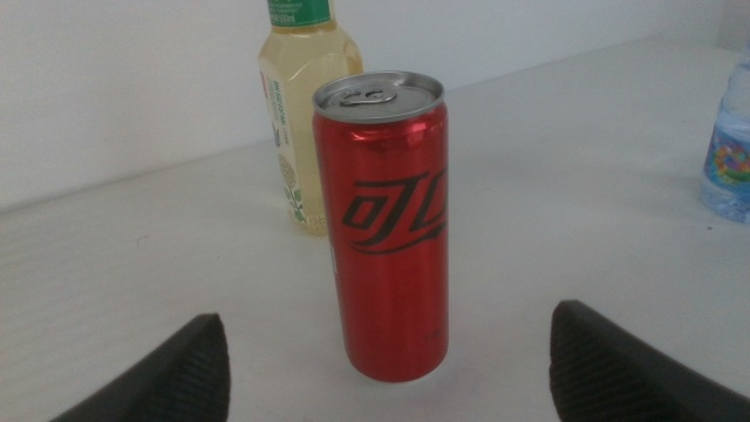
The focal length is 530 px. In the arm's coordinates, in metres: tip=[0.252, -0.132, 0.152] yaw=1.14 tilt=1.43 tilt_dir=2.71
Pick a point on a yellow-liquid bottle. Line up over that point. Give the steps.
Yellow-liquid bottle: pixel (302, 111)
Going straight down, the gripper lands: below the image
Gap right in the image ≈ -0.049 m
Gap up in the image ≈ 0.241 m
Image right, in the arm's axes = (cos(yaw), sin(yaw)) = (cos(1.14), sin(1.14)) = (0.418, 0.909)
Image up, in the arm's axes = (-sin(yaw), cos(yaw)) = (-0.909, 0.418)
Move = gap right × image right + gap up × image up = -0.049 × (0.418, 0.909) + 0.241 × (-0.909, 0.418) = (-0.240, 0.056) m
New position = tip + move = (0.252, -0.132) + (-0.240, 0.056) = (0.012, -0.076) m
Distance to move = √((-0.240)² + 0.056²) = 0.246 m
Lined up already (within 0.02 m)? 0.246 ≥ 0.02, so no
